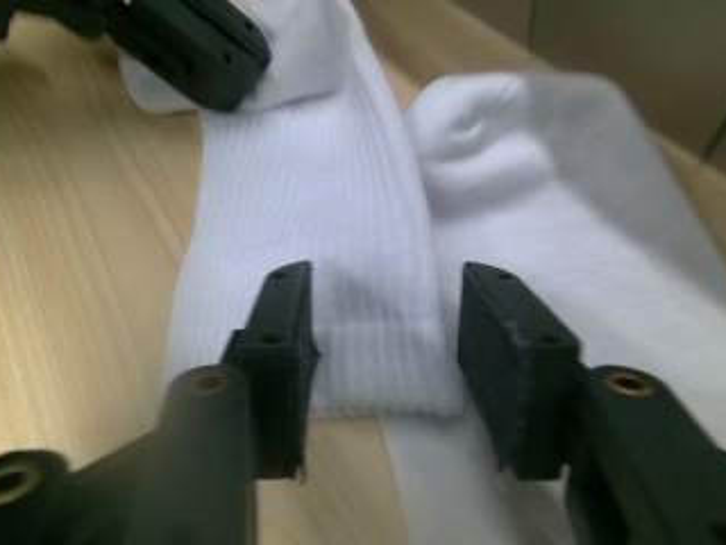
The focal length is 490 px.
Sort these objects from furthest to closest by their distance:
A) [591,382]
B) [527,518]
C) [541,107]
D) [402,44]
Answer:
[402,44] > [541,107] > [527,518] > [591,382]

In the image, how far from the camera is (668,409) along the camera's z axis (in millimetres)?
62

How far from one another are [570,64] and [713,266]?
0.220 ft

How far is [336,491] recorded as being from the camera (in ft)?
0.357

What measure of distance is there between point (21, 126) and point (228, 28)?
10.4 cm

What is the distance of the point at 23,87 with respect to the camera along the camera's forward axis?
198 mm

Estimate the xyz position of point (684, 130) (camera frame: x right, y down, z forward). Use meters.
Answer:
(0.080, -0.035, 0.125)

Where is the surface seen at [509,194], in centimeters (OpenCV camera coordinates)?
(3.8, -2.1, 13.1)

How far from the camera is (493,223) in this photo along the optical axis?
12.9 cm

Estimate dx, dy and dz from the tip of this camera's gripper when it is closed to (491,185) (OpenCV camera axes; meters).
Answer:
(0.029, -0.029, 0.017)

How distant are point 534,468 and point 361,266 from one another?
4.8cm

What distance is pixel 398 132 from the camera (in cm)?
11.1

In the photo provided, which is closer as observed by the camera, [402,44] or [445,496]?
[445,496]

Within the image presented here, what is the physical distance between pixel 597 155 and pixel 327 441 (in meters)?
0.098

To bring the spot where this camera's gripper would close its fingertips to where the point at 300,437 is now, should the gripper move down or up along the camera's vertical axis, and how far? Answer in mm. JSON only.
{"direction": "down", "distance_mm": 19}

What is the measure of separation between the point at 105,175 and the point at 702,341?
179 mm

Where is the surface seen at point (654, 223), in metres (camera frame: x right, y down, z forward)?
(0.071, -0.012, 0.123)

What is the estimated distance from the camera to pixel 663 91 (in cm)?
12.2

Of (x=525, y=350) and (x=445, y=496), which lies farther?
(x=445, y=496)

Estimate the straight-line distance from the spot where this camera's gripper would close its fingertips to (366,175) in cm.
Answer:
3.1

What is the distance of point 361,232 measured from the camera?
4.21 inches

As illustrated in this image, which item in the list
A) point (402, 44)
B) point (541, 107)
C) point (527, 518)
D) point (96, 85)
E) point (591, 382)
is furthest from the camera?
point (96, 85)

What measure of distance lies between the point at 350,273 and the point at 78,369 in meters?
0.088

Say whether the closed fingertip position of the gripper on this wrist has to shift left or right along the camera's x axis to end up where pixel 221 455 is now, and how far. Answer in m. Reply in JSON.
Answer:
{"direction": "left", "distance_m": 0.020}

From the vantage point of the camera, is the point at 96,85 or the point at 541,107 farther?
the point at 96,85

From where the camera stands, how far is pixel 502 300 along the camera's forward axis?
8.1 cm

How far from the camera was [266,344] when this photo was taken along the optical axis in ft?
0.234
